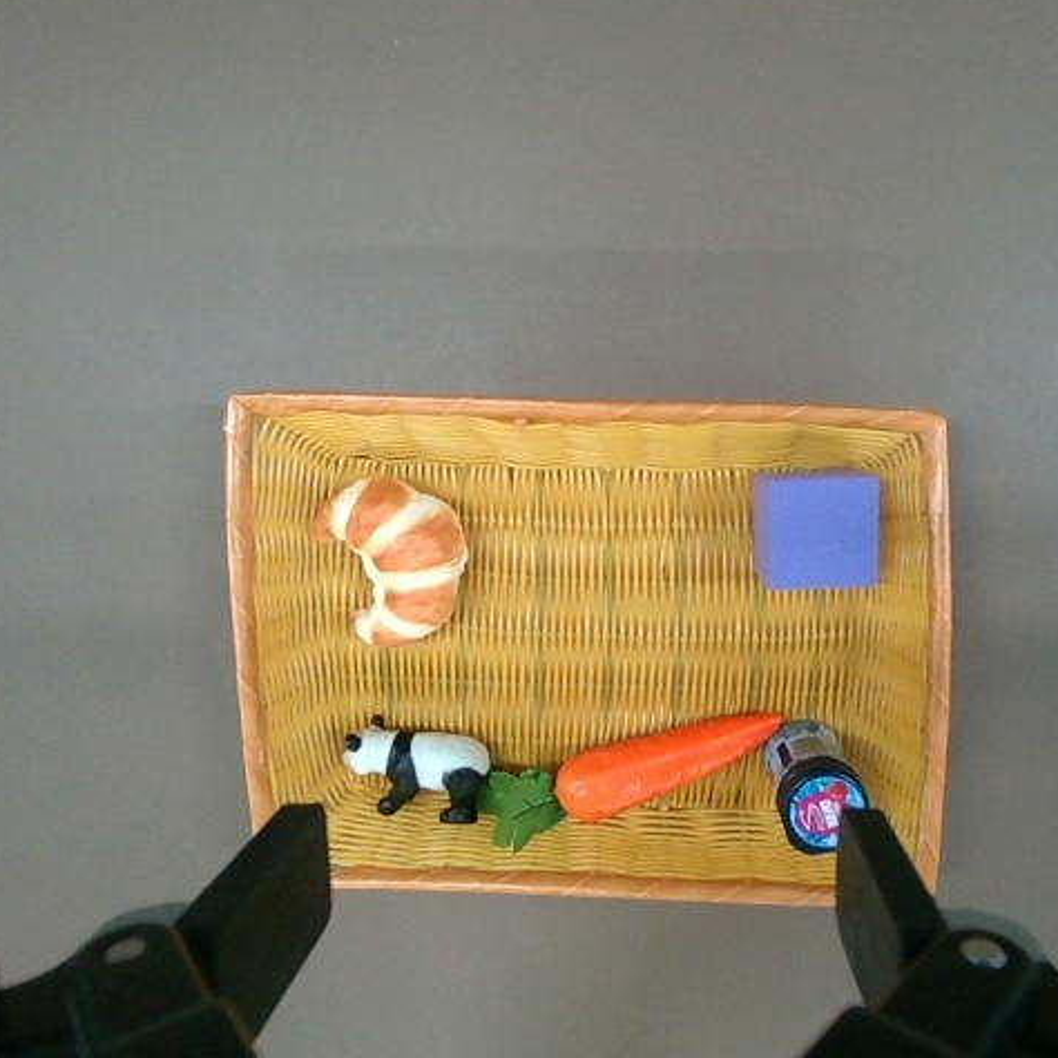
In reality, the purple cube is 7 cm wide.
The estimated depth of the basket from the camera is 54 cm.
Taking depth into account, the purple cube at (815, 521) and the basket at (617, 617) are 14 cm apart.
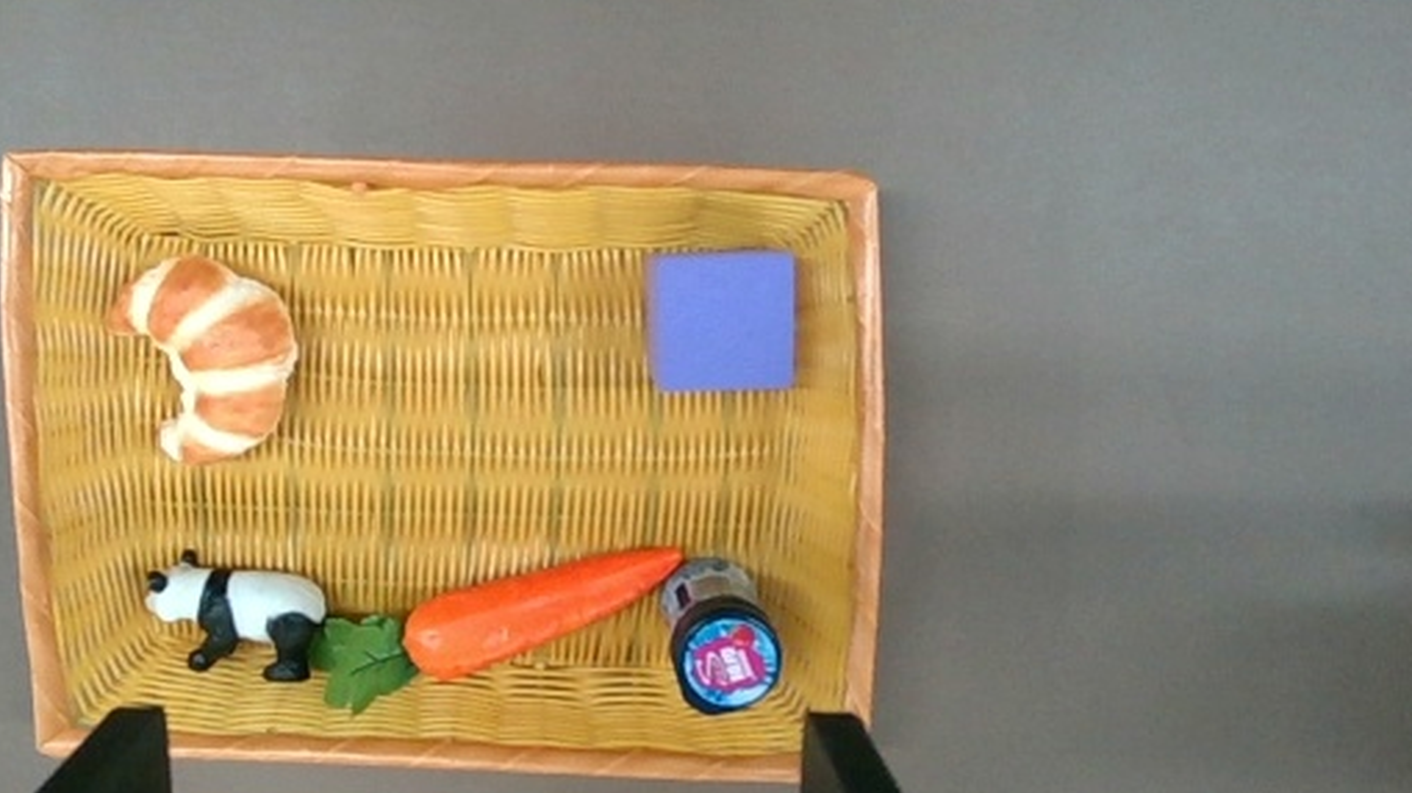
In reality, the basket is 28 cm wide.
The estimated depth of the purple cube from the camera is 48 cm.
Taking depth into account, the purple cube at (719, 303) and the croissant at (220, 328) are 23 cm apart.
